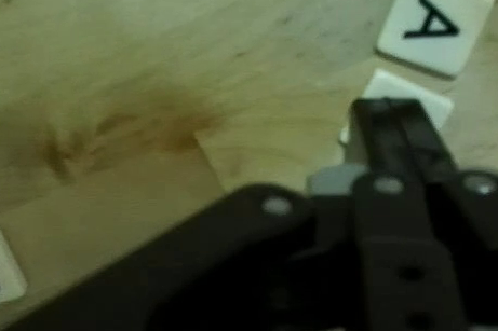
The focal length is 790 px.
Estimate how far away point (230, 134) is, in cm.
17.8
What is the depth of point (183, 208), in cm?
18.6
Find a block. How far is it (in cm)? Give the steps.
Location: (438, 14)
Edges: (391, 6), (476, 39)
Apparent size = √((476 - 391)² + (39 - 6)²) = 91 px
Actual size ≈ 1.9 cm
Depth = focal length × actual size / apparent size = 790 × 1.9 / 91 = 16.5 cm
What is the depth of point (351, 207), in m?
0.122
